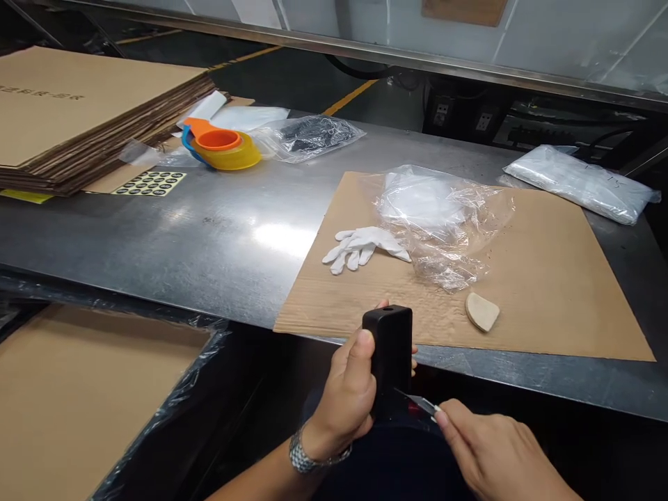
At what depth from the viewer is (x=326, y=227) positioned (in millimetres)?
433

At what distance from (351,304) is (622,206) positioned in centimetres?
60.0

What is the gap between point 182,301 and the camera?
40.7 cm

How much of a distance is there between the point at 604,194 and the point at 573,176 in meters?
0.082

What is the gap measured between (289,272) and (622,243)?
64.8 centimetres

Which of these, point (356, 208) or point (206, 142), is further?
point (206, 142)

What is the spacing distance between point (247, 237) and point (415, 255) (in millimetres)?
295

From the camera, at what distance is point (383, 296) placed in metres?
0.333

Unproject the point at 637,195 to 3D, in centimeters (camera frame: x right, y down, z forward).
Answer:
(63.2, -15.8, 29.8)

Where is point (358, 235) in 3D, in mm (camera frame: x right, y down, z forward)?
(41, -34, 380)

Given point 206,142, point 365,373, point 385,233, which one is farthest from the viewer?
point 206,142

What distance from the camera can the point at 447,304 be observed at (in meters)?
0.304

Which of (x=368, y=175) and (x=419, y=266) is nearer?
(x=419, y=266)

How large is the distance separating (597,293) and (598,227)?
0.208 metres

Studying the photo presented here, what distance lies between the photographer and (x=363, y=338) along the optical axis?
190mm

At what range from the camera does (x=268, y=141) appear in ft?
1.844

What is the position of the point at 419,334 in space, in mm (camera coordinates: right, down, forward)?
(117, 158, 290)

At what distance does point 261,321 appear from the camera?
1.178 feet

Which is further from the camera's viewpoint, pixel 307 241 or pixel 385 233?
pixel 307 241

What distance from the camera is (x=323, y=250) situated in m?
0.406

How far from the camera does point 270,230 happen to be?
0.454 metres

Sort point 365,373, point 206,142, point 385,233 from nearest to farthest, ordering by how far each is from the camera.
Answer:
point 365,373
point 385,233
point 206,142

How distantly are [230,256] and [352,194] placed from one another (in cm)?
25.8
